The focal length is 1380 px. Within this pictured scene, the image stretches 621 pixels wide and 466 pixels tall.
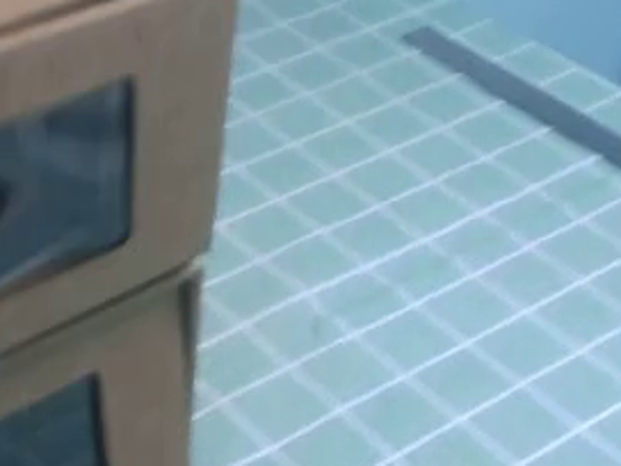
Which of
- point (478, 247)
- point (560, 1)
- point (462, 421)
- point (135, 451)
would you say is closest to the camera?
point (135, 451)

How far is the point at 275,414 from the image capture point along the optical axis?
0.694m

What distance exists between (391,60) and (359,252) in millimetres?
214

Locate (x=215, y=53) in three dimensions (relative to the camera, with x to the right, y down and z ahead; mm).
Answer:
(-33, -62, 490)

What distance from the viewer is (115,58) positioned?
17.97 inches

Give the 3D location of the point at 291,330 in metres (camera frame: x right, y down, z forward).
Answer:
(-0.010, 0.052, 0.747)

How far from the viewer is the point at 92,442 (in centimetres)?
57.0

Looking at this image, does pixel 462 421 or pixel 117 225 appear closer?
pixel 117 225

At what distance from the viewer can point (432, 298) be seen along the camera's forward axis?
783 millimetres

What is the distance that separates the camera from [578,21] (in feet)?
4.612

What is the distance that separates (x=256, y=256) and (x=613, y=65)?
2.615ft

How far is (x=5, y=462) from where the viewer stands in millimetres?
537

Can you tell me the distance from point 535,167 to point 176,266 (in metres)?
0.408

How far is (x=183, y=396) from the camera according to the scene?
590mm

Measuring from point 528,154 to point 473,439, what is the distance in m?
0.261

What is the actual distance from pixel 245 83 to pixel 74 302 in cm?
44.8

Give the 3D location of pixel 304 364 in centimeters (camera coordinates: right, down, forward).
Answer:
(-0.3, 6.9, 72.6)

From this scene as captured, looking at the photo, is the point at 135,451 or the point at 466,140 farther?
the point at 466,140

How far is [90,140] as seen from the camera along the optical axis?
0.467 metres

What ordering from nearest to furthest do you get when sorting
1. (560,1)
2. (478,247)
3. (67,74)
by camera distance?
(67,74)
(478,247)
(560,1)

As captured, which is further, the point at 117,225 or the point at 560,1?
the point at 560,1

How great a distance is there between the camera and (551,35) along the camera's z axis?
4.537 feet

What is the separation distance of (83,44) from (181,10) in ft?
0.132
